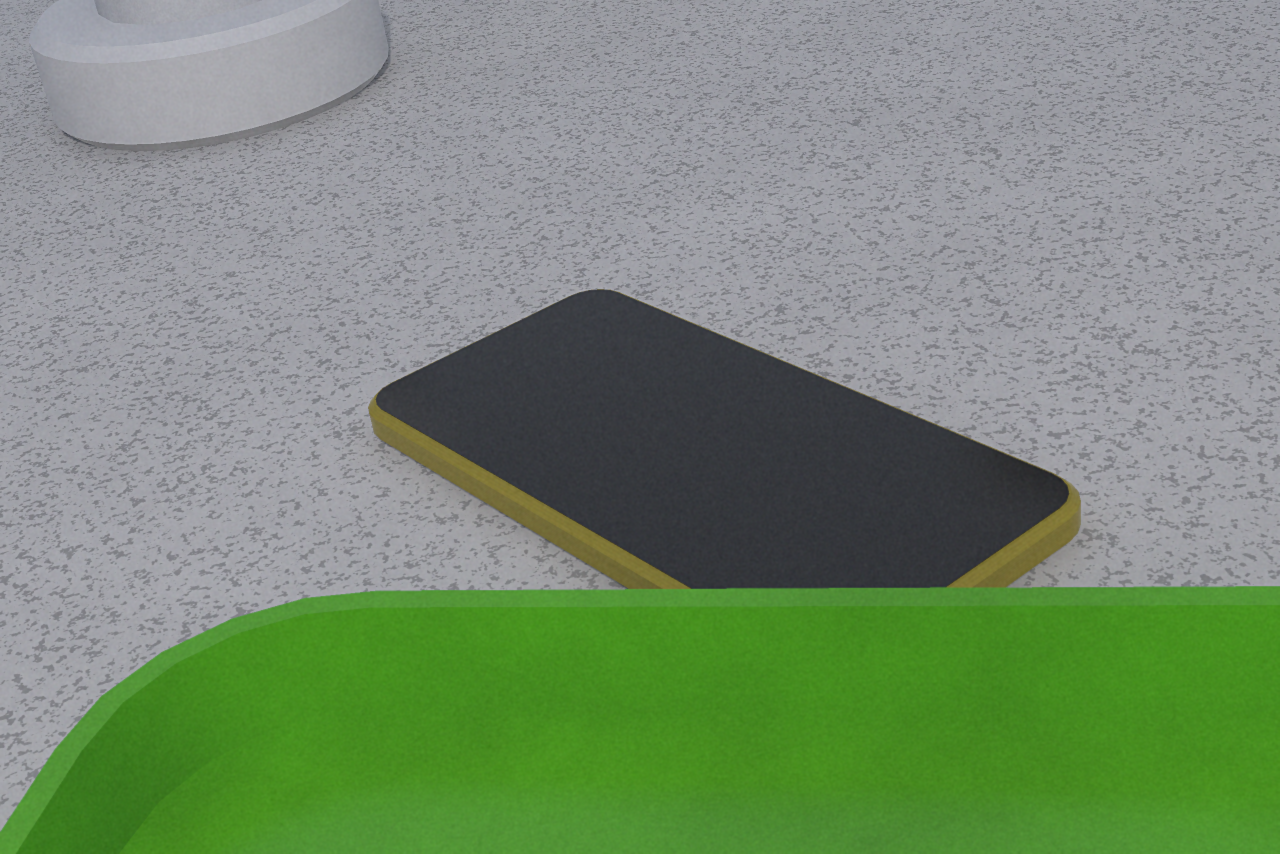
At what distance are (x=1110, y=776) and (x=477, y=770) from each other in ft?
0.321

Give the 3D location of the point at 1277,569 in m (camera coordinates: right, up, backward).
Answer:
(0.110, -0.025, -0.299)

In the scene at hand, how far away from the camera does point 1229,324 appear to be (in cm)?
37.3

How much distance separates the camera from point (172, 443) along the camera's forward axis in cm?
38.9

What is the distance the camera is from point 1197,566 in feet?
0.994

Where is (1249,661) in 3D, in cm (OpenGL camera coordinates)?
(9.1, -3.5, -26.0)

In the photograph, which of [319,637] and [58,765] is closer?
[58,765]

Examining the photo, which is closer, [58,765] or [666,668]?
[58,765]

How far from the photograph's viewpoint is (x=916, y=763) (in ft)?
0.871

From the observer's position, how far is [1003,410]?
13.99 inches

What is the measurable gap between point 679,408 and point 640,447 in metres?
0.016

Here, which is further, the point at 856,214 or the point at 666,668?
the point at 856,214

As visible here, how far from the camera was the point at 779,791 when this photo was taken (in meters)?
0.264

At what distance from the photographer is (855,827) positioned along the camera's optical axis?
0.839 feet

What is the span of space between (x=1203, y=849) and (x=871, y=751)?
5.1 centimetres

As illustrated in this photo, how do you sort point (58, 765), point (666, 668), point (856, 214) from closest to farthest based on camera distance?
point (58, 765)
point (666, 668)
point (856, 214)

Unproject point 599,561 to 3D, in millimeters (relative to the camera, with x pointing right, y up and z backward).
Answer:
(-7, -25, -321)

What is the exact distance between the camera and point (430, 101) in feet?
1.849

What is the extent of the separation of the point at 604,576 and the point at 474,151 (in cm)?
22.9

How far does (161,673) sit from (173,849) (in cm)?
2.7

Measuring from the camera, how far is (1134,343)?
0.372 metres

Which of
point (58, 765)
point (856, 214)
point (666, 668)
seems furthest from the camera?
point (856, 214)

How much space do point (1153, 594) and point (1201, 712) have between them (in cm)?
2.2
